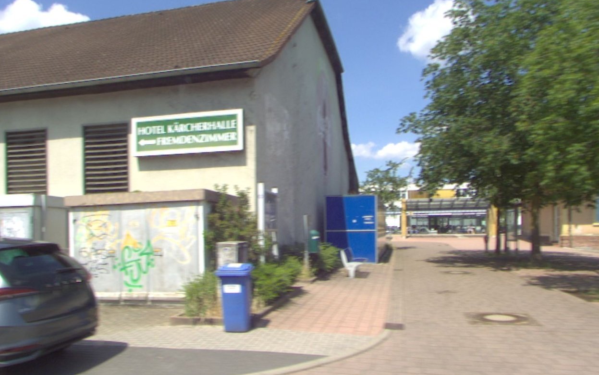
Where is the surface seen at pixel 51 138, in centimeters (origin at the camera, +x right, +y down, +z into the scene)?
(-649, -122, 1208)

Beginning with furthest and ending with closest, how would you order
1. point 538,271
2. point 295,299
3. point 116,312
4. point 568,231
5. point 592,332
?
point 568,231
point 538,271
point 295,299
point 116,312
point 592,332

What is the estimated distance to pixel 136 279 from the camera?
887cm

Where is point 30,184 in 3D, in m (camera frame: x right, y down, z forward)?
(-7.19, -0.08, 12.21)

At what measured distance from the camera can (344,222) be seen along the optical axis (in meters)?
18.3

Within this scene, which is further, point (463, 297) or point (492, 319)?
point (463, 297)

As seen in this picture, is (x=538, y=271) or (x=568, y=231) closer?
(x=538, y=271)

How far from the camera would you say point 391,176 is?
2994 cm

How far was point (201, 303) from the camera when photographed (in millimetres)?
7523

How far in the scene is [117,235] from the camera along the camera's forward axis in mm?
9030

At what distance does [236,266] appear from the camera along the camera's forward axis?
6.60 metres

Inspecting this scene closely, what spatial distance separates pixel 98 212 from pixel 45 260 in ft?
14.7

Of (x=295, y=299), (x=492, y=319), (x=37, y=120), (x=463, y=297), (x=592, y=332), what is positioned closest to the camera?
(x=592, y=332)

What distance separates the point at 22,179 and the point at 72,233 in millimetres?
4246

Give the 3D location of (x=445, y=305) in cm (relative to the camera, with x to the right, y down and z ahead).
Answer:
(286, 223, 932)

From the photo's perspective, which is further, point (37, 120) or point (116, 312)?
point (37, 120)

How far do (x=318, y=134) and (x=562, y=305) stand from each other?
11.9 meters

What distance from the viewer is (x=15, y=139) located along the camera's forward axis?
12.4 metres

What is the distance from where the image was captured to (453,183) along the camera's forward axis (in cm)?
1860

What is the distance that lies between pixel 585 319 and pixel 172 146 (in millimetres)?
8883

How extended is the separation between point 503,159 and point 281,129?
6566mm

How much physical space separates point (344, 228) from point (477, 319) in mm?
10566

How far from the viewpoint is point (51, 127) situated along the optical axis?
39.8 ft
